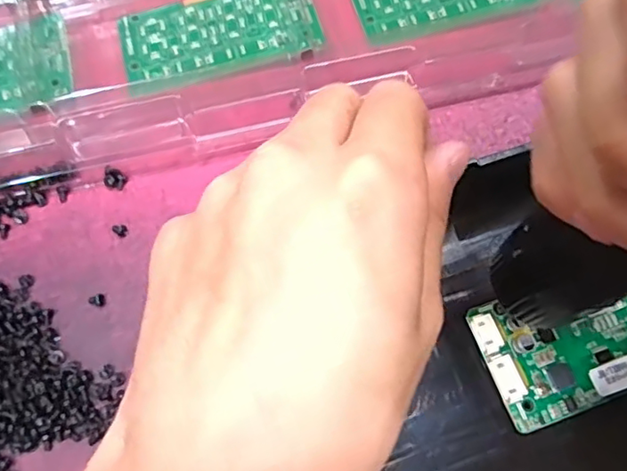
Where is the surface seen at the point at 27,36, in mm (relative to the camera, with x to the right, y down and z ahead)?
(-133, -93, 268)

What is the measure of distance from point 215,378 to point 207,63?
0.608 feet

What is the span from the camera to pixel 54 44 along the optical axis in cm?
26.7

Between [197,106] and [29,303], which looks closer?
[29,303]

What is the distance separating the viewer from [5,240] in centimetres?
24.8

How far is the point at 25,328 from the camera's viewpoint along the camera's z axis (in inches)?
9.18

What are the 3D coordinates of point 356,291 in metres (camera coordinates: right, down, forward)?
(0.009, 0.012, 0.127)

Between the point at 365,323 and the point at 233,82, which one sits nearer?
the point at 365,323

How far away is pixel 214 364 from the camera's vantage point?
0.128 m

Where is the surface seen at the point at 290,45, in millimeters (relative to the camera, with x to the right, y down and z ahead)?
(-11, -90, 273)

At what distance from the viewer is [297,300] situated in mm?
127

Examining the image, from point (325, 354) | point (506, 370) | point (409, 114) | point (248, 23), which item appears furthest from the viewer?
point (248, 23)

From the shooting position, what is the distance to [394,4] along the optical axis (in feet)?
0.952

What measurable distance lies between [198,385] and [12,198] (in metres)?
0.166

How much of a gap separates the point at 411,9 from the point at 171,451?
0.787 ft

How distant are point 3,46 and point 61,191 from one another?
0.078 m

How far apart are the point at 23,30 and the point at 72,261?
11.4cm

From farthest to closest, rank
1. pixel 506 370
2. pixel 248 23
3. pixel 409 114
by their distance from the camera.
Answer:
pixel 248 23 → pixel 506 370 → pixel 409 114

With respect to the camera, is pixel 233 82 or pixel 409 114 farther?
pixel 233 82

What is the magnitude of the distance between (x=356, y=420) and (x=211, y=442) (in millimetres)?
31

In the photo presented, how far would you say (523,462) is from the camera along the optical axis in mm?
223

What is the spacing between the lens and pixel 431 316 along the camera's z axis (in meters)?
0.151

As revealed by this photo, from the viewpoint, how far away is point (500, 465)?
0.223 metres
